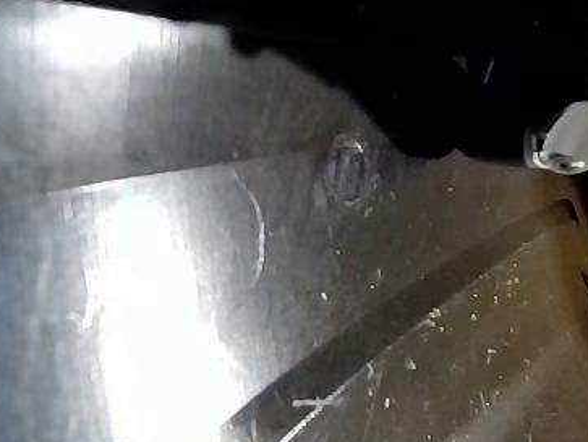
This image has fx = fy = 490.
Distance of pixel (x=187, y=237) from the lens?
66 millimeters
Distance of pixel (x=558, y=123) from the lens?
91 millimeters
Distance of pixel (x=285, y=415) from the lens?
72 millimeters
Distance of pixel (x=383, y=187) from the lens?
89 millimeters
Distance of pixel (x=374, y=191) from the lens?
88 millimeters
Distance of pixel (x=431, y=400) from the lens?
97 millimeters
